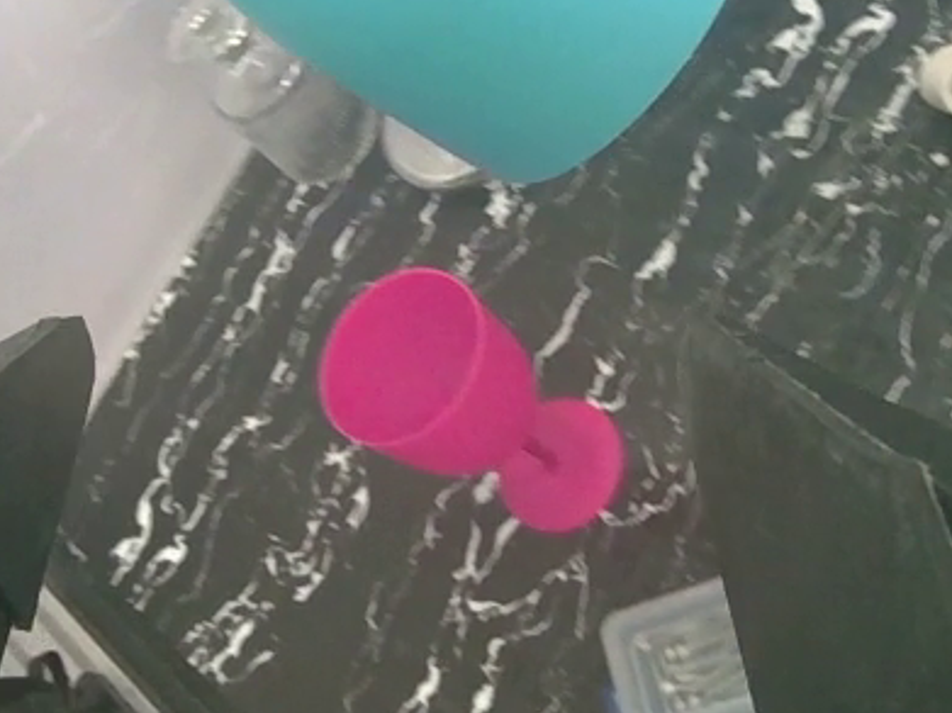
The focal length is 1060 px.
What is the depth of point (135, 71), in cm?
85.3
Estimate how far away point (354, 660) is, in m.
0.591
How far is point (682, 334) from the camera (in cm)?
57.7
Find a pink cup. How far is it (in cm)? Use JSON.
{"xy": [427, 363], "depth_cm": 51.7}
